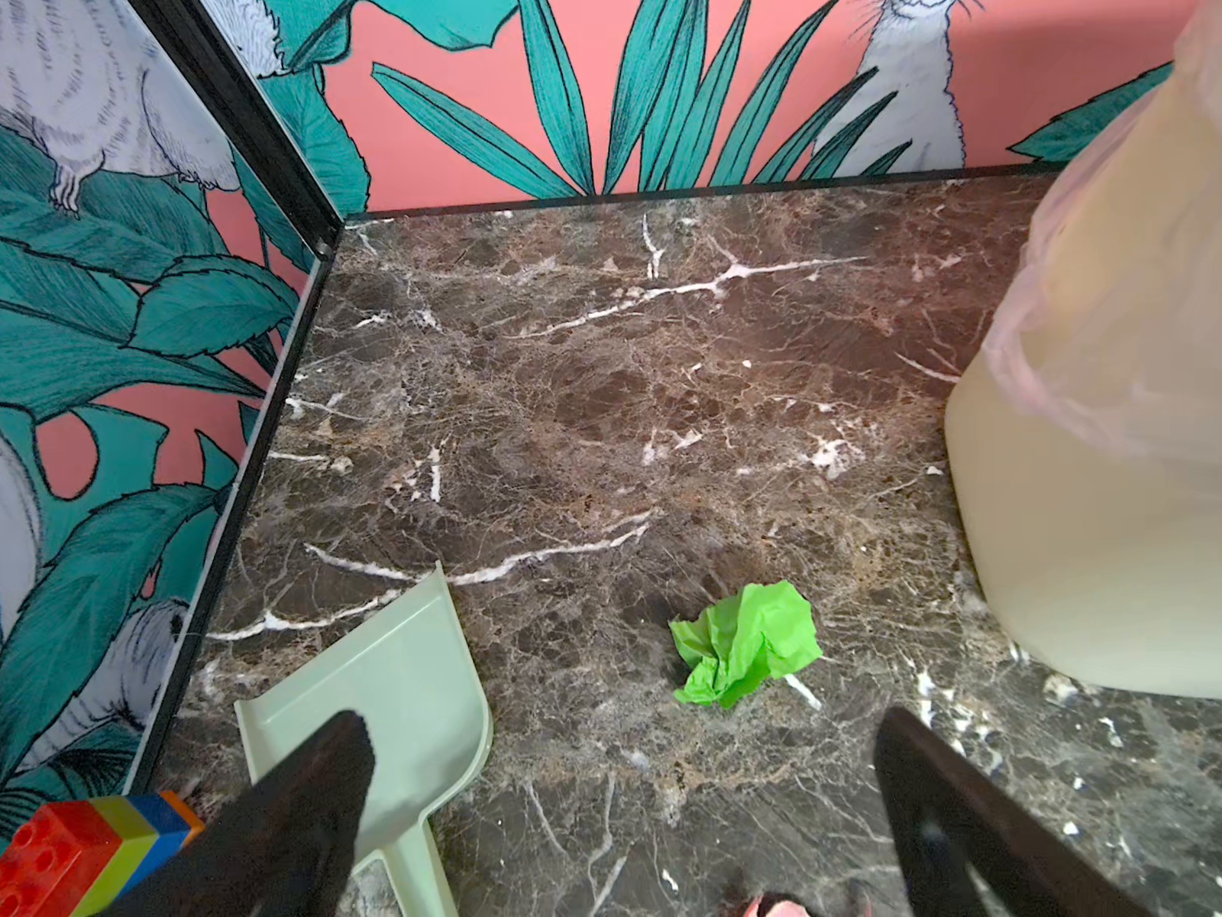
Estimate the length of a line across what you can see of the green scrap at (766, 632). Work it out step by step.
Actual size ≈ 7.2 cm
Edges: (693, 669), (810, 611)
Size in pixels = √((810 - 693)² + (669 - 611)²) = 131 px
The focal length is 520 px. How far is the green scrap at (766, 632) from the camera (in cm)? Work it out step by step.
Depth = focal length × actual size / size in pixels = 520 × 7.2 / 131 = 28.6 cm
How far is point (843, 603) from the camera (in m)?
0.297
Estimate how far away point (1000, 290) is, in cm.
38.3
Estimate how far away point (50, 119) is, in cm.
30.3
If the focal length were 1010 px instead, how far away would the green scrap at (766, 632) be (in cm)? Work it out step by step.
Depth = focal length × actual size / size in pixels = 1010 × 7.2 / 131 = 55.5 cm
